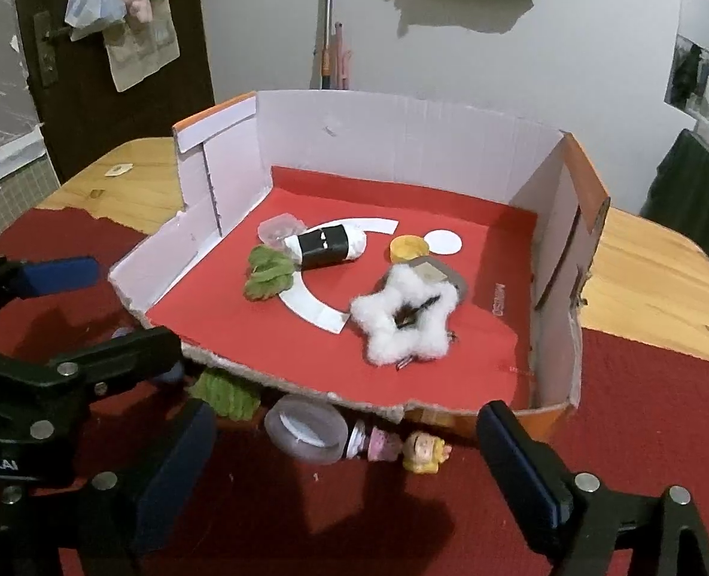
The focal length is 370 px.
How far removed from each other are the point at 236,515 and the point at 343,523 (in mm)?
54

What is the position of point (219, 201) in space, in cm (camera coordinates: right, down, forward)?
(-12.0, -7.9, 31.0)

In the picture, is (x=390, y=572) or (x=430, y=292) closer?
(x=390, y=572)

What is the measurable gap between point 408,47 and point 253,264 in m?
1.349

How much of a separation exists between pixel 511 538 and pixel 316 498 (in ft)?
0.337

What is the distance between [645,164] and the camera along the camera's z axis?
1.070m

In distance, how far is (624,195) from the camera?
119.4 cm

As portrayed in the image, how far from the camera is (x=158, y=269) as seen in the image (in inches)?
9.93

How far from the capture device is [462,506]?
0.513 feet

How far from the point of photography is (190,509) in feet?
0.499

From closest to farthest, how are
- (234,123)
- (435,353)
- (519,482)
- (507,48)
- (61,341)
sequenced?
1. (519,482)
2. (435,353)
3. (61,341)
4. (234,123)
5. (507,48)

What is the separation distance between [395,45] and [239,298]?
4.512 ft

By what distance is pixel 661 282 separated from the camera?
286 mm

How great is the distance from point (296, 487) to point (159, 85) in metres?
1.611

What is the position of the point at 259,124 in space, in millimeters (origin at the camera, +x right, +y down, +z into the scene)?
(-93, -163, 332)

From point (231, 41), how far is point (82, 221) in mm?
1505

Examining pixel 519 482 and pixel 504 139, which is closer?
pixel 519 482

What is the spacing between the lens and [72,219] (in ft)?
1.239

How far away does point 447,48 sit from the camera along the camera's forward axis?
3.768 feet

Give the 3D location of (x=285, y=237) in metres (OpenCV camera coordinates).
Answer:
(-0.055, -0.040, 0.290)

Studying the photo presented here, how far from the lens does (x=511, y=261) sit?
287mm

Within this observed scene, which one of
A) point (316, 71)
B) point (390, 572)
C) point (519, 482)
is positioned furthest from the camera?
point (316, 71)

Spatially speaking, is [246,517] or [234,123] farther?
[234,123]
